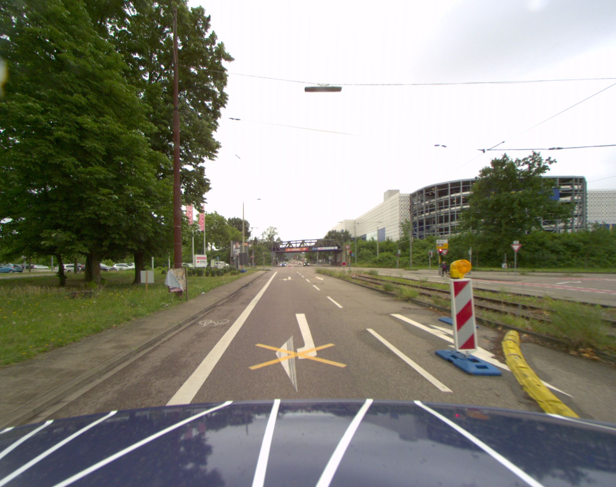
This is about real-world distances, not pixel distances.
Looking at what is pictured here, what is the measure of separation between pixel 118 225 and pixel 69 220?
2121 millimetres

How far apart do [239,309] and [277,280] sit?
1404 cm

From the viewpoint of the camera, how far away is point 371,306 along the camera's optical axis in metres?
10.3

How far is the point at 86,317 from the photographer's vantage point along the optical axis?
6164mm

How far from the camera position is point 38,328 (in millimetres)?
5194

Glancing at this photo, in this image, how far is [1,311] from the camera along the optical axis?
22.1 feet

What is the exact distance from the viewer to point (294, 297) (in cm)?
1233

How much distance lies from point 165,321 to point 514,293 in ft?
55.2

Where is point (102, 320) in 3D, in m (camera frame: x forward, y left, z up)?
(6.02, 5.06, -1.88)

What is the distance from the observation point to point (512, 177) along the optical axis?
54.1 metres

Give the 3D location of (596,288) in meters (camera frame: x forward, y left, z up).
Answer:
(18.92, -17.61, -2.92)

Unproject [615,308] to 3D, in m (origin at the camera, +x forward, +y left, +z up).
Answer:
(10.79, -10.68, -2.37)

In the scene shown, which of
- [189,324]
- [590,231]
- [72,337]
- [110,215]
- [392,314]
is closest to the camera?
[72,337]

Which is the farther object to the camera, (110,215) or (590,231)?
(590,231)

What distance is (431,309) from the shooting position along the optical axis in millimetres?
9390

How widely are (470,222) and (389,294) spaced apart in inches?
2121

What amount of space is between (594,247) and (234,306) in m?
67.8

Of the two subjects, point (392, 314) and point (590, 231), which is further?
point (590, 231)

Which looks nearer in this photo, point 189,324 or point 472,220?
point 189,324

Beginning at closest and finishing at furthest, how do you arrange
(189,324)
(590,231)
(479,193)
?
1. (189,324)
2. (590,231)
3. (479,193)

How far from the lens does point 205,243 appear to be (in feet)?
188

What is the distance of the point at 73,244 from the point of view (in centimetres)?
1136

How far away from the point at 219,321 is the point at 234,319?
1.50 feet
